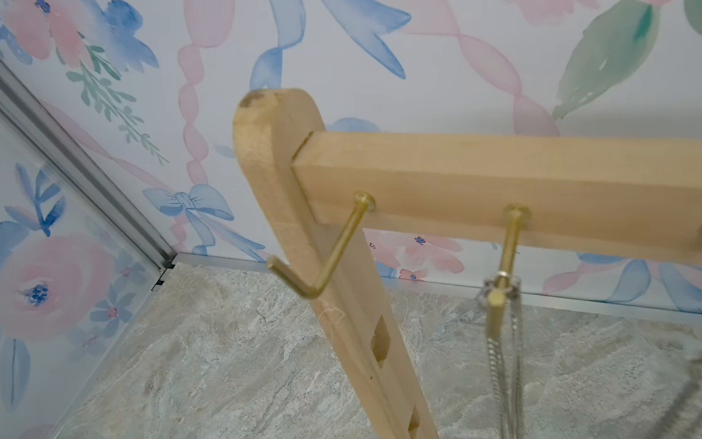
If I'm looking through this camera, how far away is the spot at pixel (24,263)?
The spot at pixel (24,263) sits about 589 millimetres away.
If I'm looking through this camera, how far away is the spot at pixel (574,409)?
The spot at pixel (574,409) sits about 365 millimetres away.
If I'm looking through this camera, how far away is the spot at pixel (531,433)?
The spot at pixel (531,433) sits about 366 millimetres away.
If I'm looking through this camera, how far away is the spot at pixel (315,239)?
The spot at pixel (315,239) sits about 131 millimetres away.
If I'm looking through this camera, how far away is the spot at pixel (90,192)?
The spot at pixel (90,192) sits about 631 millimetres away.
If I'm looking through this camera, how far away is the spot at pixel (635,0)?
The spot at pixel (635,0) sits about 249 millimetres away.
